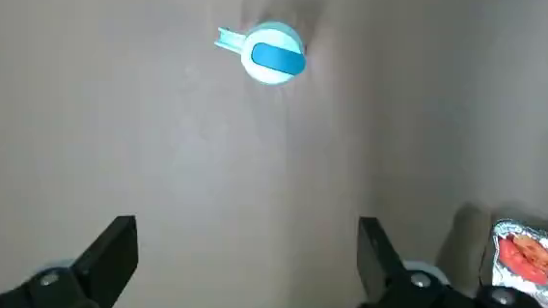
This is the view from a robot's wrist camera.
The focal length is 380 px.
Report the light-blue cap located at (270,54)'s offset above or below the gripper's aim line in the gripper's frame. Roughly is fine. The up/down offset of the light-blue cap located at (270,54) from the tool axis, in the gripper's own frame, is 3 inches up.
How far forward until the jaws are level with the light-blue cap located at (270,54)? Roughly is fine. Along the tool axis, the light-blue cap located at (270,54) sits beyond the tool tip by 9 inches.
